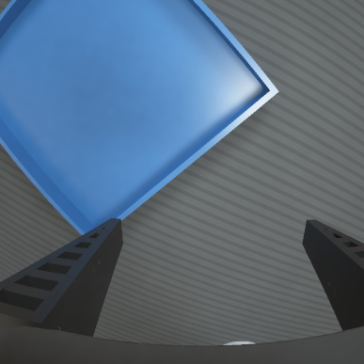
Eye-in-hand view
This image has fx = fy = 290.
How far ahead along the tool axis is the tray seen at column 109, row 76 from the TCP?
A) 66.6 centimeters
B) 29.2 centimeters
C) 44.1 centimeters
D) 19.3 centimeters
D
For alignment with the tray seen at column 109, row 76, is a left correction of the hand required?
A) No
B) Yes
B
